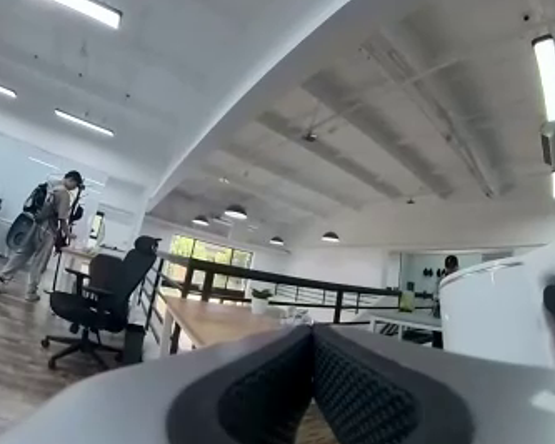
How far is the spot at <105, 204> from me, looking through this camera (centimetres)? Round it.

557 cm

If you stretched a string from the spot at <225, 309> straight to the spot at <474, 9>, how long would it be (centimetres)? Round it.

346 cm

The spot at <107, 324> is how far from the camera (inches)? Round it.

73 in

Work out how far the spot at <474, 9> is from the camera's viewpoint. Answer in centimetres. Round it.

152 cm

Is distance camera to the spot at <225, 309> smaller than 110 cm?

No

